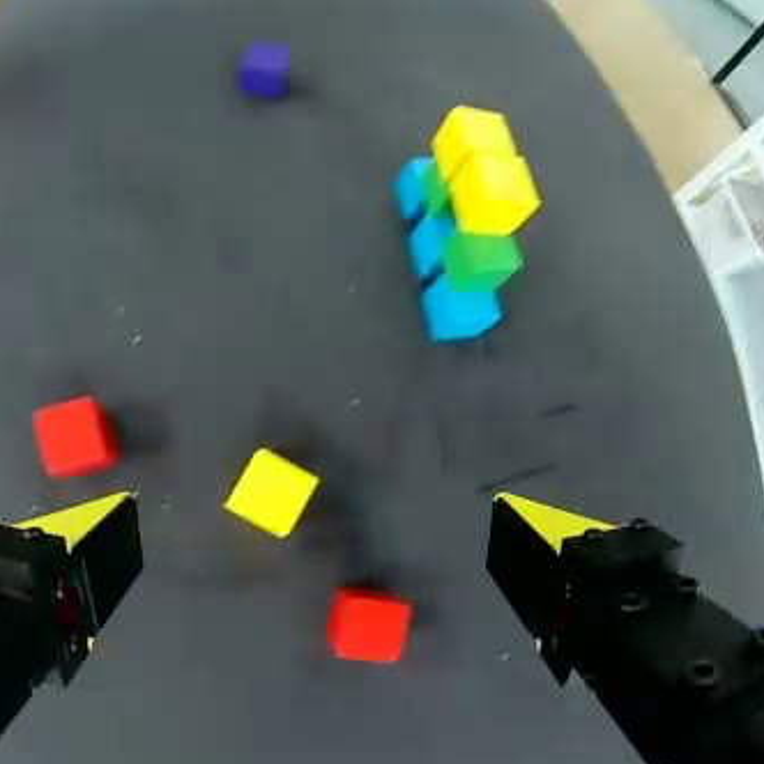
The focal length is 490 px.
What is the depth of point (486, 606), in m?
0.234
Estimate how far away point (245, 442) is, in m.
0.241
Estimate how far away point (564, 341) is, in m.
0.304
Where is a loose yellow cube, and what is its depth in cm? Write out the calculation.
Pixel: (272, 489)
Endpoints: (240, 475), (306, 512)
Size in the image = √((306 - 240)² + (512 - 475)²) = 76 px
Actual size ≈ 3.4 cm
Distance = focal length · actual size / size in the image = 490 · 3.4 / 76 = 21.9 cm
